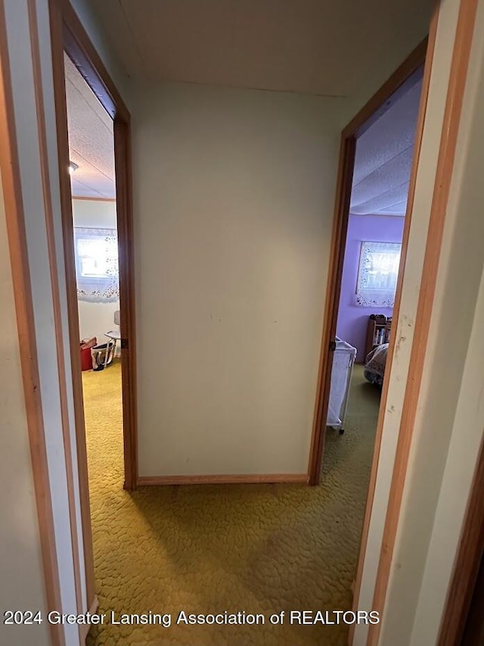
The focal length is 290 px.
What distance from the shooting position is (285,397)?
1.89m

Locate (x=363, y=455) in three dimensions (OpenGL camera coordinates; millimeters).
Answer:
(970, -1058, -2285)

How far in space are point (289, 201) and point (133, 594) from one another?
2.10 metres

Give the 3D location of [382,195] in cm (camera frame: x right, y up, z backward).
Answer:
(163, 148, -332)

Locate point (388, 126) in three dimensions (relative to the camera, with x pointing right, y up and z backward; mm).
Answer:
(920, 1236, -1796)

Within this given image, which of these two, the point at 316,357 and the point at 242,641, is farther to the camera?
the point at 316,357

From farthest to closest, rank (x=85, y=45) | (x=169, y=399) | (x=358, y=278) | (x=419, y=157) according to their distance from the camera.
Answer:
(x=358, y=278), (x=169, y=399), (x=85, y=45), (x=419, y=157)

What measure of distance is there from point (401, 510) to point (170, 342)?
1.36 m

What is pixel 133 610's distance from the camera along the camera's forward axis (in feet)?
3.98

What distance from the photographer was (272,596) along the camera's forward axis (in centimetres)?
130

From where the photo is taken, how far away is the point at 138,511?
1701mm

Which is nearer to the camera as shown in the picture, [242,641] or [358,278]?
[242,641]

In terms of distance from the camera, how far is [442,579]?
836mm

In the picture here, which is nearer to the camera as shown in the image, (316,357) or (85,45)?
(85,45)

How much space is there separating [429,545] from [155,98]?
7.24 feet

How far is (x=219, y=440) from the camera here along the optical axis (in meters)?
1.91

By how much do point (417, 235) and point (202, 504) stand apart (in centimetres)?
183

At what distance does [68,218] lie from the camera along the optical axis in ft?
3.02

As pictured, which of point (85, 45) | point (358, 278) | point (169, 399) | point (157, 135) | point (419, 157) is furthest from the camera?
point (358, 278)

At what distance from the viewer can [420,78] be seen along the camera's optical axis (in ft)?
3.55

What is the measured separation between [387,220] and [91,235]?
443cm

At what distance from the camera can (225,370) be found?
1.83 meters

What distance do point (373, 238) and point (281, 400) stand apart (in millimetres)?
3637
